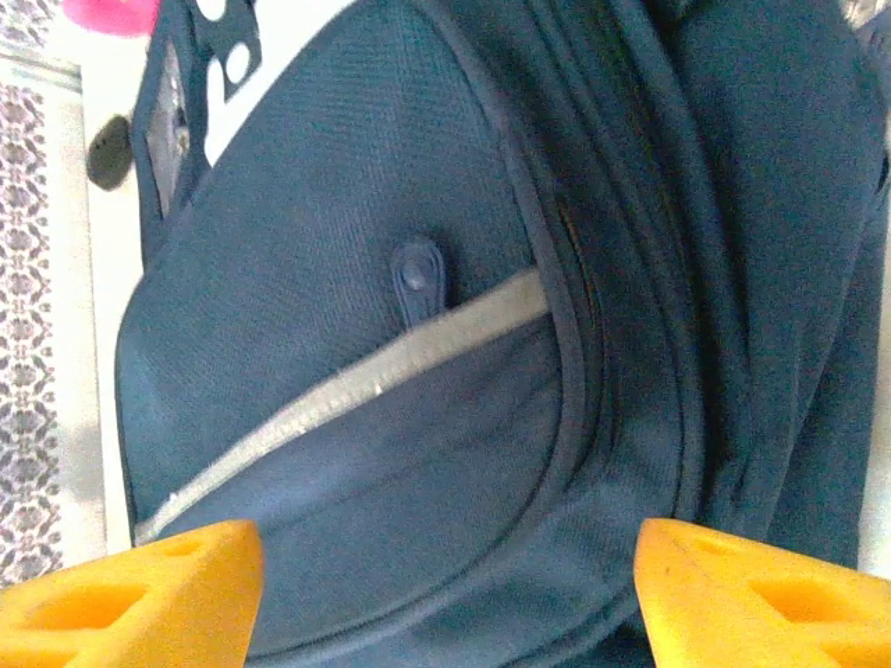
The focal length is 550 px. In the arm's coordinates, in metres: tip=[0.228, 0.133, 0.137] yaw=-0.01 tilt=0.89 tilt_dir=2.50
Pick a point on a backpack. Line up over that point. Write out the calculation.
Backpack: at (515, 285)
Where the gripper would land: (586, 496)
Error right in the picture ≈ -0.007 m
Error up in the picture ≈ 0.048 m
Picture right, in the arm's axes = (cos(yaw), sin(yaw)) = (cos(-0.01), sin(-0.01)) = (1.000, -0.010)
Picture up, in the arm's axes = (-sin(yaw), cos(yaw)) = (0.010, 1.000)
Move = error right × picture right + error up × picture up = -0.007 × (1.000, -0.010) + 0.048 × (0.010, 1.000) = (-0.007, 0.048) m
Goal = tip + move = (0.228, 0.133) + (-0.007, 0.048) = (0.221, 0.181) m
Distance to move = √((-0.007)² + 0.048²) = 0.049 m
Lined up to begin with (within 0.02 m)? 0.049 ≥ 0.02, so no
